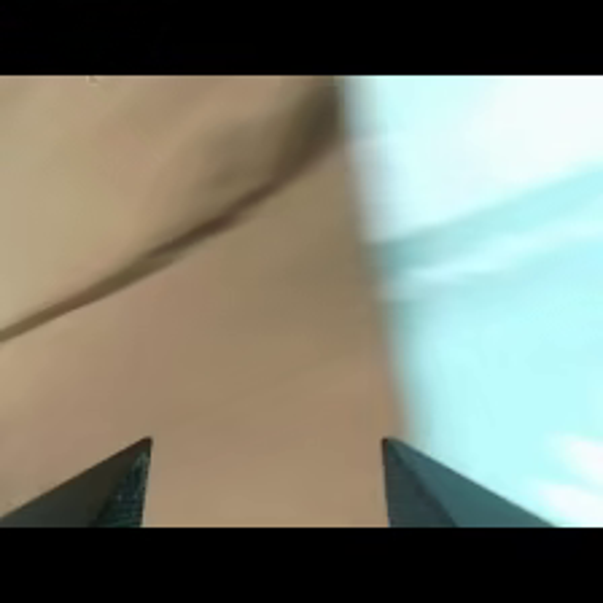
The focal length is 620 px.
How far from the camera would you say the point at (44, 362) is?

About 41.4 cm from the camera.

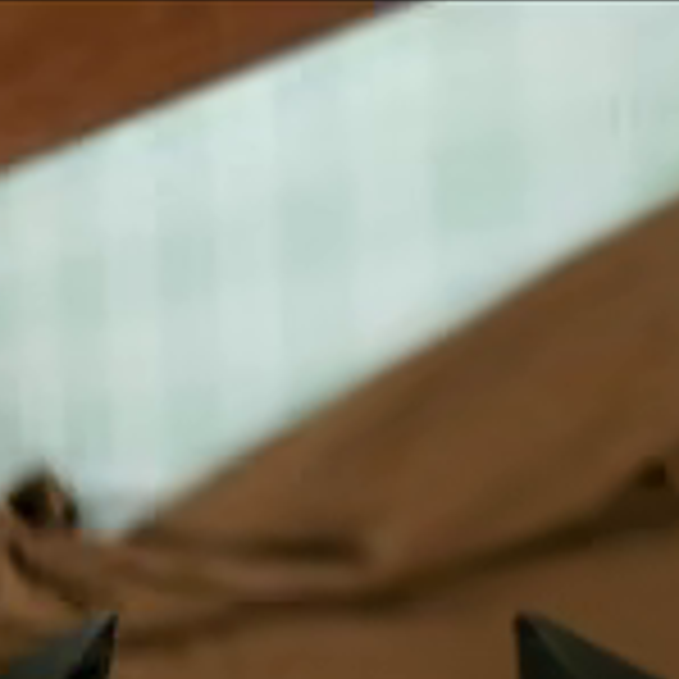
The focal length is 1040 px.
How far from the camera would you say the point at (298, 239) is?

About 44.6 cm from the camera.

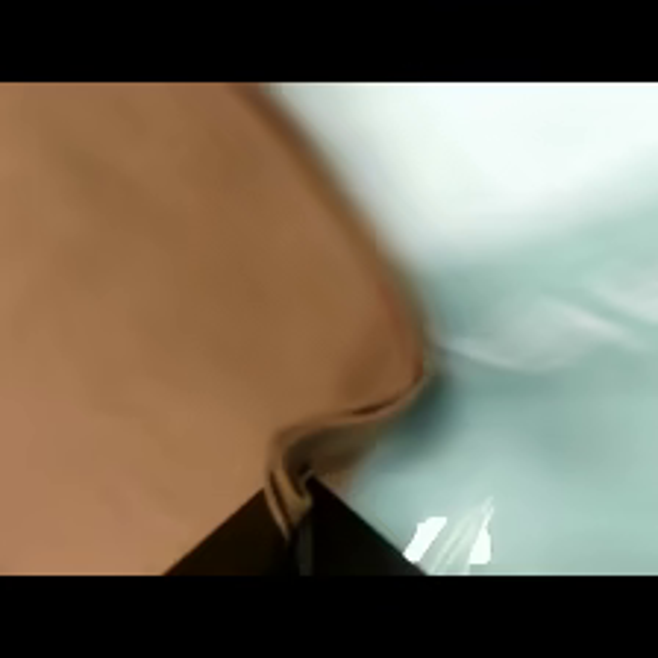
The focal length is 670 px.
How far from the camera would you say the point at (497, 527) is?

About 18.0 cm from the camera.

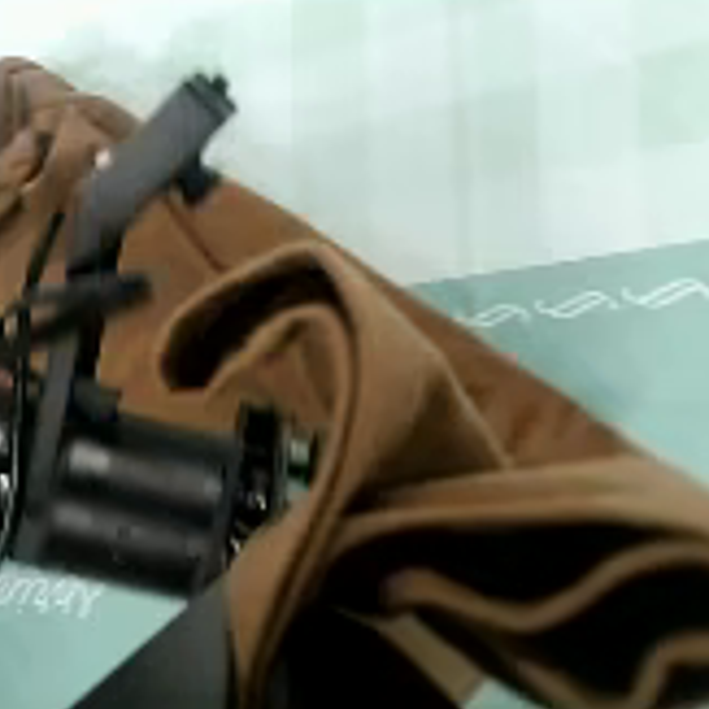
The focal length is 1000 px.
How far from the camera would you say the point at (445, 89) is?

About 46.9 cm from the camera.

